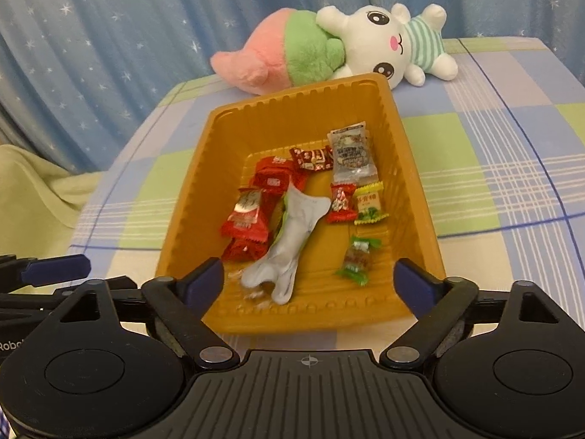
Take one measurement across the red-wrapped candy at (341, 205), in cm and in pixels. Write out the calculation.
True span: about 3.7 cm
Edges: (340, 183), (342, 221)
Apparent span = sqrt((342 - 340)^2 + (221 - 183)^2) = 38 px
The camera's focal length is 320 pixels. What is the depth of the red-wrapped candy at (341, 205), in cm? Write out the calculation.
Distance from the camera = focal length * true span / apparent span = 320 * 3.7 / 38 = 31.2 cm
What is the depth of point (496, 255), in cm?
23.4
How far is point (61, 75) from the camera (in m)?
0.753
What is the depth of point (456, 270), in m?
0.238
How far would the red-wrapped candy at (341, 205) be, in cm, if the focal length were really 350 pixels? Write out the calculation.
Distance from the camera = focal length * true span / apparent span = 350 * 3.7 / 38 = 34.1 cm
